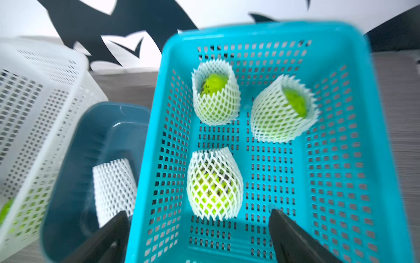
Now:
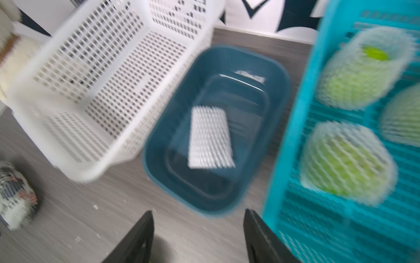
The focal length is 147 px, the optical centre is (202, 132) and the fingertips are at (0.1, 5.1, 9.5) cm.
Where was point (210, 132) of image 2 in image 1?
[110, 188]
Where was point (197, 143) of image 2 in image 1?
[101, 202]
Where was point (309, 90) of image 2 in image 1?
[153, 135]
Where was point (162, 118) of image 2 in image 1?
[62, 186]
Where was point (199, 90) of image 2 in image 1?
[101, 143]
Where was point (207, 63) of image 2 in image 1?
[99, 118]
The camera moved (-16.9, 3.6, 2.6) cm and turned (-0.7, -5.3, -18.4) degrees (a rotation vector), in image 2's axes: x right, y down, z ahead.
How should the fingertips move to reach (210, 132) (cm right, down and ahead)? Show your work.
Match in image 1: (110, 188)
Lens distortion: small
Corrected for the turn = (110, 188) rotated by (0.7, 5.3, 18.4) degrees = (116, 155)
Parallax in x = 116 - 210 = -94 px
Pixels from centre = 116 - 202 = -86 px
Depth = (focal length * move right - pixels from centre * move ahead) / parallax = (147 * (-16.9) - (-86) * 2.6) / (-94) = (-2484.3 - (-223.6)) / (-94) = -2260.7 / (-94) = 24.0 cm
Right of the camera = (x - centre x) * depth / focal length = (210 - 202) * 24.0 / 147 = 1.3 cm
Down from the camera = (y - centre y) * depth / focal length = (132 - 132) * 24.0 / 147 = 0.0 cm
From the fingertips = (right, down, depth) - fingertips = (1.3, 0.0, 24.0) - (0.1, 5.1, 9.5) = (1.2, -5.1, 14.5) cm
Would the fingertips close on that exact spot? no
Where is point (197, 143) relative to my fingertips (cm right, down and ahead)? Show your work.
Match in image 1: (101, 202)
Lens distortion: small
Corrected for the turn = (101, 202) rotated by (0.7, 5.3, 18.4) degrees = (105, 165)
Parallax in x = 105 - 197 = -92 px
Pixels from centre = 105 - 202 = -97 px
Depth = (focal length * move right - pixels from centre * move ahead) / parallax = (147 * (-16.9) - (-97) * 2.6) / (-92) = (-2484.3 - (-252.2)) / (-92) = -2232.1 / (-92) = 24.3 cm
Right of the camera: about -0.8 cm
Down from the camera: about 1.6 cm
From the fingertips = (right, down, depth) - fingertips = (-0.8, 1.6, 24.3) - (0.1, 5.1, 9.5) = (-0.9, -3.5, 14.8) cm
Would the fingertips close on that exact spot? no
